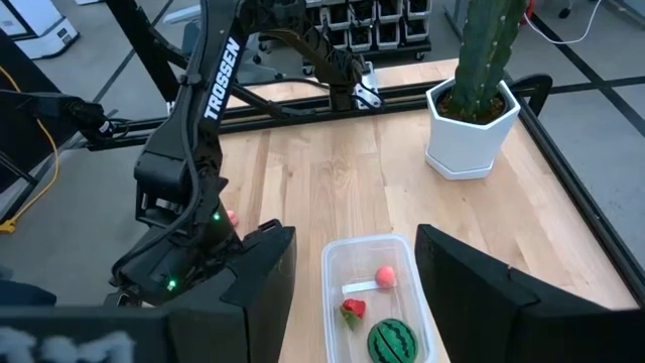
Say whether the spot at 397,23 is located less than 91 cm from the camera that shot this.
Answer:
no
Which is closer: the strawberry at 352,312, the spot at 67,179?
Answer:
strawberry at 352,312
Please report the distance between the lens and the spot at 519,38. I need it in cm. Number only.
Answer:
238.7
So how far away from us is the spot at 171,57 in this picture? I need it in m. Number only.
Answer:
0.633
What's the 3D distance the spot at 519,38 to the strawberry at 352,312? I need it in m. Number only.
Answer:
2.696
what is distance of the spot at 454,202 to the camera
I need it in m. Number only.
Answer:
0.569
